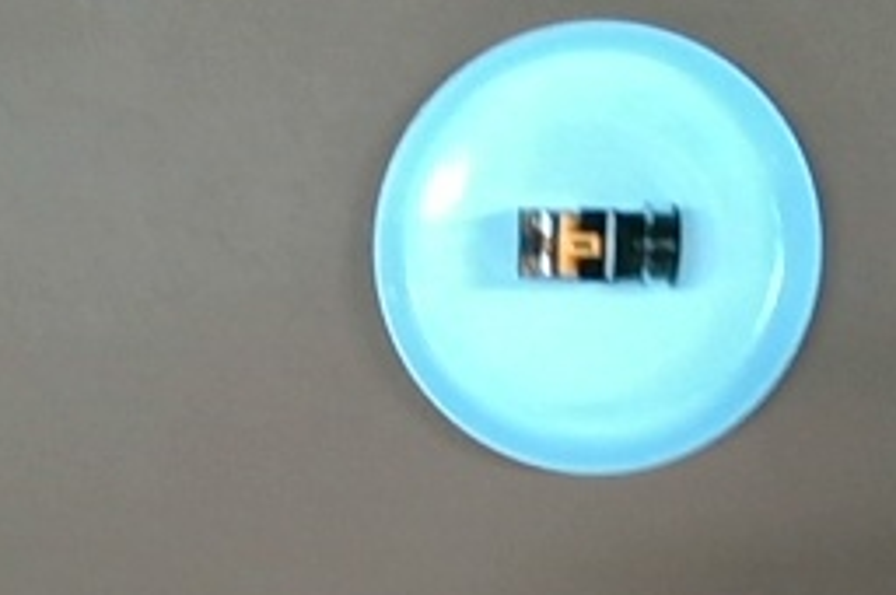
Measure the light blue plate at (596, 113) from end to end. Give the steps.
True size ≈ 18.7 cm
Opposite edges: (598, 22), (598, 474)
Apparent size = 474 − 22 = 452 px
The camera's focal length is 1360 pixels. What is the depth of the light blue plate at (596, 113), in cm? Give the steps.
Depth = focal length × true size / apparent size = 1360 × 18.7 / 452 = 56.3 cm
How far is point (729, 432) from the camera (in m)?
0.594
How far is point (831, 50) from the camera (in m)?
0.562
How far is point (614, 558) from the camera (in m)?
0.608
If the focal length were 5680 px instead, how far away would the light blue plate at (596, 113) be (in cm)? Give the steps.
Depth = focal length × true size / apparent size = 5680 × 18.7 / 452 = 235.0 cm
